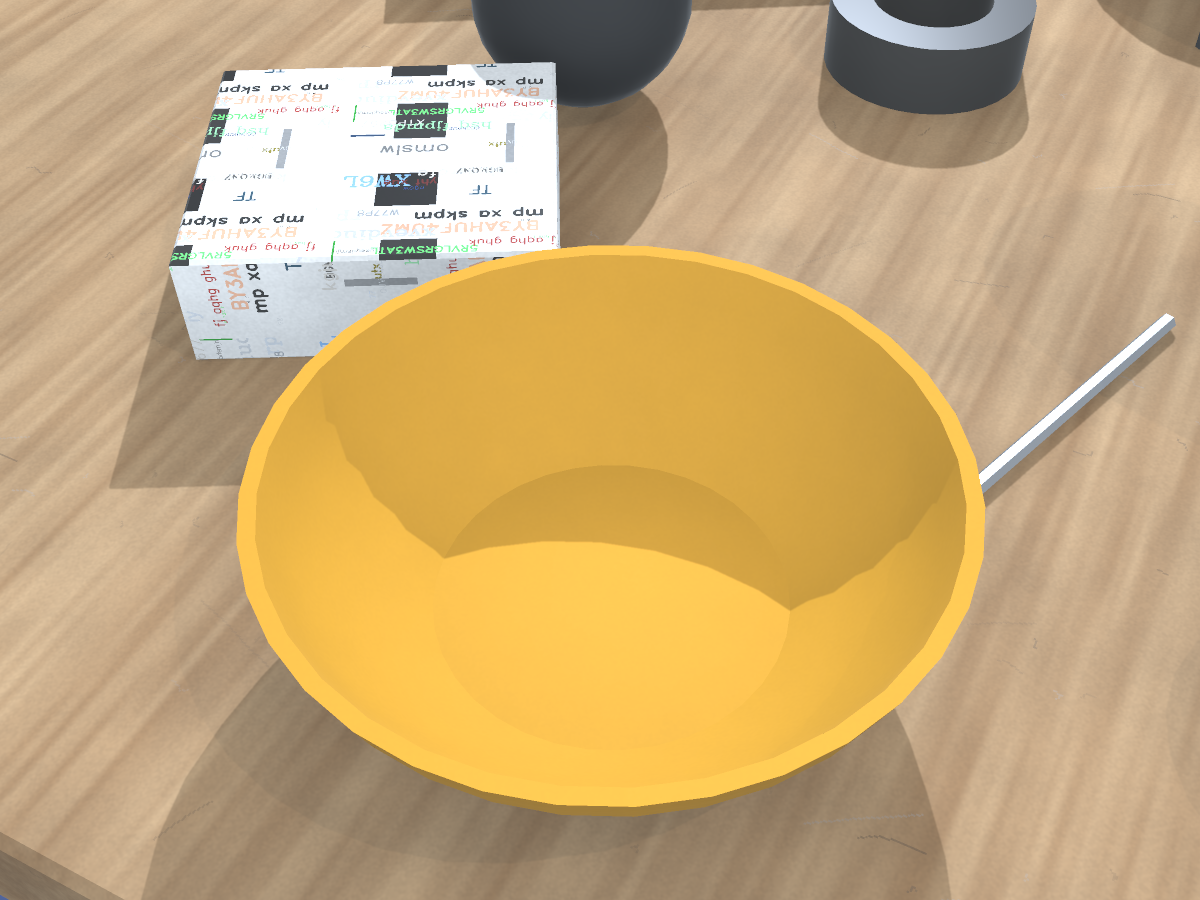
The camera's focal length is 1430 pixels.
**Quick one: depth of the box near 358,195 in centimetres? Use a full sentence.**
The camera sees the box near 358,195 at a depth of 30.8cm.

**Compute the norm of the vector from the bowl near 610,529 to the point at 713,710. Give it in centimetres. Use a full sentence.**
Going straight from the bowl near 610,529 to the point at 713,710 covers 4.4cm.

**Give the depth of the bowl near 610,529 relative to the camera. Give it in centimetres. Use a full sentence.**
From where the picture was taken, the bowl near 610,529 is about 27.4cm away.

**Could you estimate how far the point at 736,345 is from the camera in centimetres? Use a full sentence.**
The distance between the lens and the point at 736,345 is 28.0cm.

